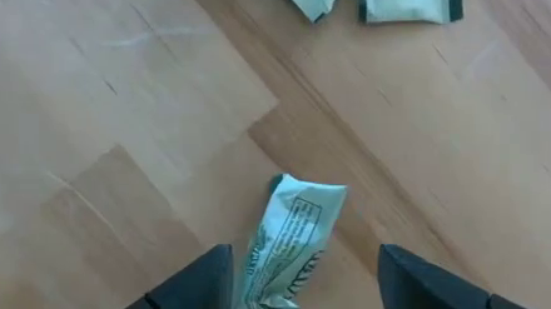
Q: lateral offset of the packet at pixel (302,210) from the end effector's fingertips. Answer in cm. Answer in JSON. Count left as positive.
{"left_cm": 0.4}
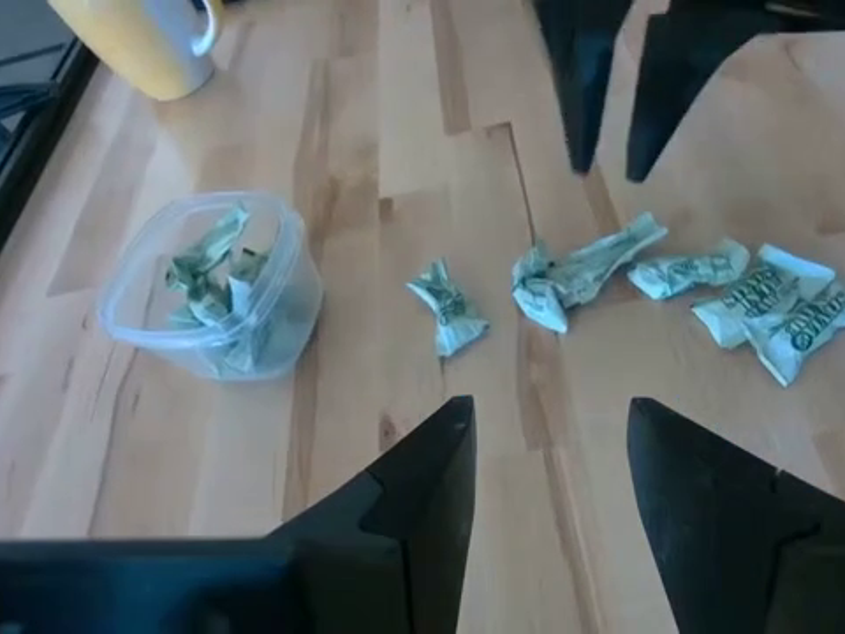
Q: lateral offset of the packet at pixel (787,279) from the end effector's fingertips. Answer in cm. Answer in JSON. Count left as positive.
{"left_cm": -11.6}
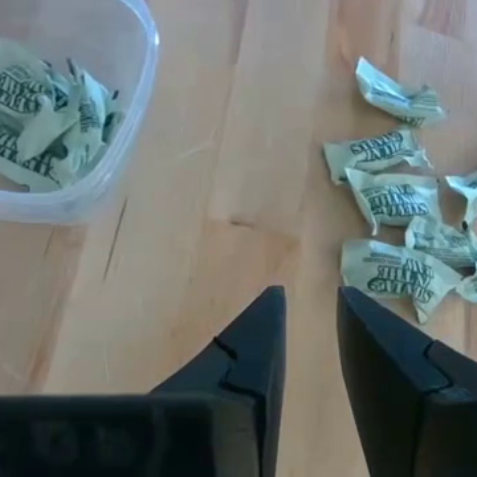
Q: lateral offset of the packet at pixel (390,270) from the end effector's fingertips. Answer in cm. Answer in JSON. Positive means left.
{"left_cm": -3.8}
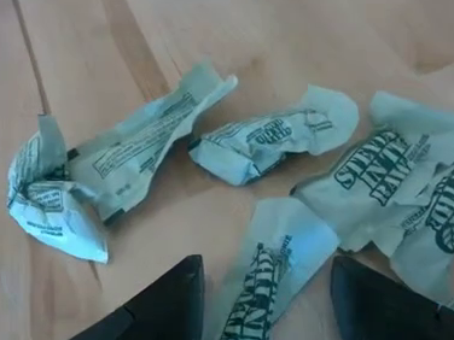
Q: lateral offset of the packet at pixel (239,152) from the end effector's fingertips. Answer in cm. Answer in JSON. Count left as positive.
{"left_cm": 0.9}
